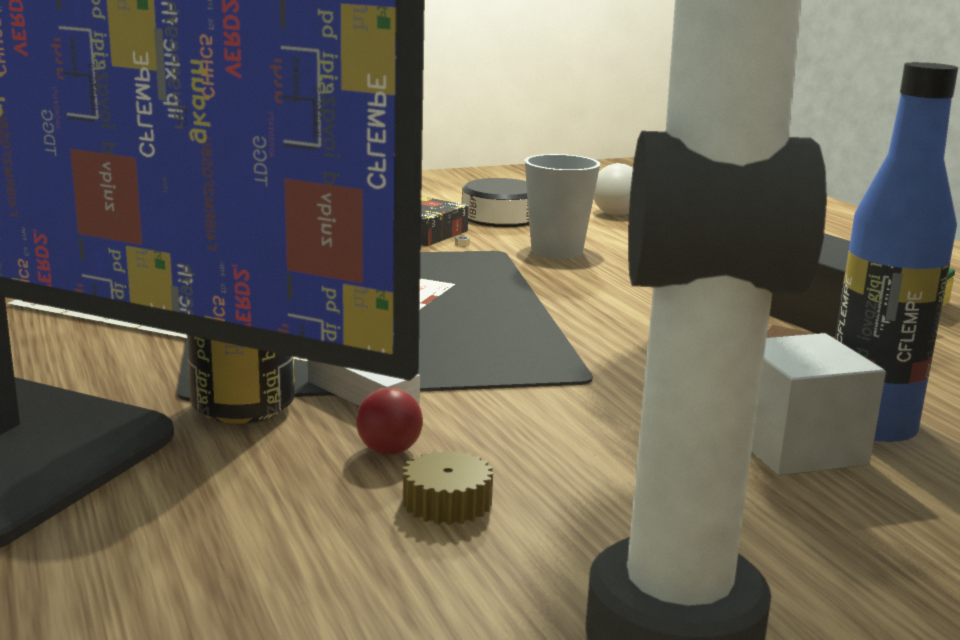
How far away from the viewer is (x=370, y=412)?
64.6 centimetres

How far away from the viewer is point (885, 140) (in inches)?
190.34

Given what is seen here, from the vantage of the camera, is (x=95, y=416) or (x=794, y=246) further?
(x=95, y=416)

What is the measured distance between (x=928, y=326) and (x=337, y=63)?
41.4 cm

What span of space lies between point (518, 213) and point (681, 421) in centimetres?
72.8

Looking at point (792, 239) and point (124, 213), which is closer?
point (792, 239)

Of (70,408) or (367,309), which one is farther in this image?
(70,408)

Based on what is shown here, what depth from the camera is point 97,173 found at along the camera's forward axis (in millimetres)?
535

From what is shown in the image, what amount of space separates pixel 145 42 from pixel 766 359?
388 millimetres

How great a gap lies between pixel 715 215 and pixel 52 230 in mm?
338

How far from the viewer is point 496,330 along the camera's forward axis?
862 mm

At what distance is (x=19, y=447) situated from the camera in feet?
2.08

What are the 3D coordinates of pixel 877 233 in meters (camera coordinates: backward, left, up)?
(-0.669, -0.239, 0.052)

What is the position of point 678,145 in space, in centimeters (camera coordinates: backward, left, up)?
(-41.5, -7.4, 6.5)

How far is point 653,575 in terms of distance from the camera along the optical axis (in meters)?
0.47

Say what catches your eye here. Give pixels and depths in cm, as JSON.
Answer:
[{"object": "ball", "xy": [614, 189], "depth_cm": 118.5}, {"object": "can", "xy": [496, 202], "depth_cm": 114.5}]

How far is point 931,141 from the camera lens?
65.4 centimetres

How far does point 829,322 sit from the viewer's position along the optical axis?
2.875 ft
